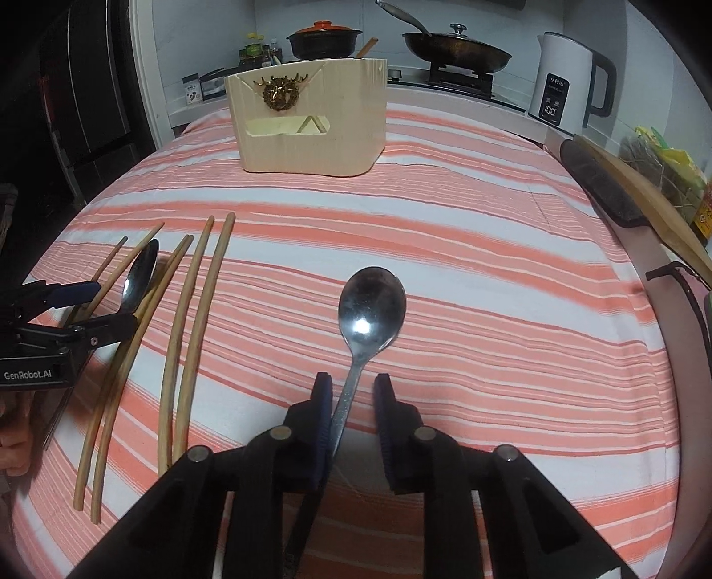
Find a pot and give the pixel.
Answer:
[322, 40]

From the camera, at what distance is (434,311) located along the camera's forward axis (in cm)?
15.3

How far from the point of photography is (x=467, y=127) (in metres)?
0.404

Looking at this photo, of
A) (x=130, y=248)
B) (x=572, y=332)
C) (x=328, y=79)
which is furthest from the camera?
(x=130, y=248)

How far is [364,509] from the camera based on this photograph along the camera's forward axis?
0.303 ft

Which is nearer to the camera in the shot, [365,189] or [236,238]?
[236,238]

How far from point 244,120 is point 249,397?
272 millimetres

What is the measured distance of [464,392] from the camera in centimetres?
12.2

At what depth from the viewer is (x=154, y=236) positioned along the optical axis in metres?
0.212

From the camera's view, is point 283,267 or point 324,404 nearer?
point 324,404

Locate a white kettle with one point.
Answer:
(568, 84)

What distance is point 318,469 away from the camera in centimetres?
6.8

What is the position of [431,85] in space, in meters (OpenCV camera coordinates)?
(0.209, -0.575, 0.510)

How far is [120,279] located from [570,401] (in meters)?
0.346

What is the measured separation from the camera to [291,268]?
0.576ft

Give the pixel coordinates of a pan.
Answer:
(455, 51)

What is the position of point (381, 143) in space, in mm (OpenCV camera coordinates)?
(37, -199, 288)

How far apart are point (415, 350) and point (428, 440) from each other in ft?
0.231

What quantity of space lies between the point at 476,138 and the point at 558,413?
17.43 inches

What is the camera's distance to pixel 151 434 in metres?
0.106

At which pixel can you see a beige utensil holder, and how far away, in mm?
(309,120), 214 mm
